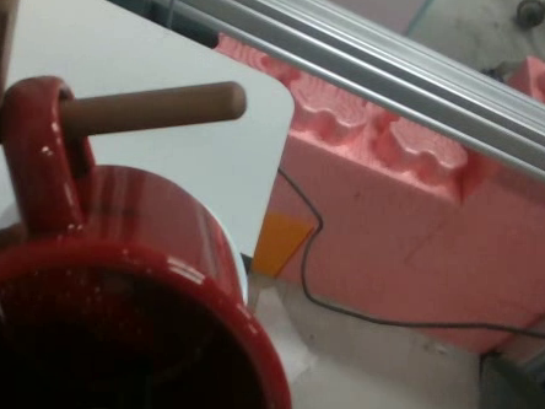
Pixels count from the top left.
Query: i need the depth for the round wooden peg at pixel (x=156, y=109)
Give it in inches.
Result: approximately 7.1 in
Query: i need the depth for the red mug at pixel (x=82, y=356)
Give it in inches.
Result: approximately 10.3 in
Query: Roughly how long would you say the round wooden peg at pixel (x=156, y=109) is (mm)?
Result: approximately 46 mm
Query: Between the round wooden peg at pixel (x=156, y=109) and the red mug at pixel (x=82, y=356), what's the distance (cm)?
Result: approximately 11.4 cm
